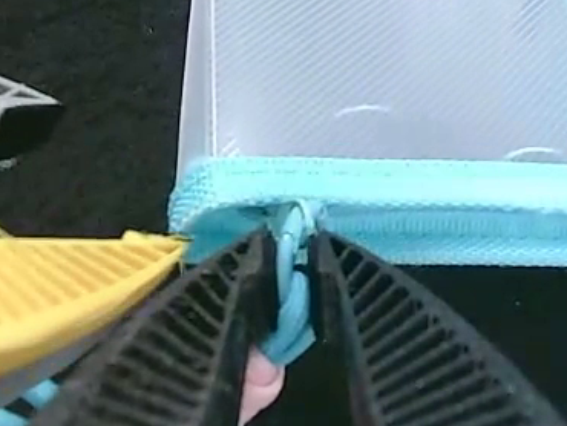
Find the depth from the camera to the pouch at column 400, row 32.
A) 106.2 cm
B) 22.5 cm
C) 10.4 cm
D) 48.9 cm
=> B
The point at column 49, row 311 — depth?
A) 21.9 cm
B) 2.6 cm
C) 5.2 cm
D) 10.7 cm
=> D
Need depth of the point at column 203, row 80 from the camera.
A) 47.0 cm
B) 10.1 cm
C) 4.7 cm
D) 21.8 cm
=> D
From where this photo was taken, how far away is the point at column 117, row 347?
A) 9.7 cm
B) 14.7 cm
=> A
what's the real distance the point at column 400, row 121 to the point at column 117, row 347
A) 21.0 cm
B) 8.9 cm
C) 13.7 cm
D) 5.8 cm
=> C
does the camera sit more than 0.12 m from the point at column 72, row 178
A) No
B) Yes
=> B
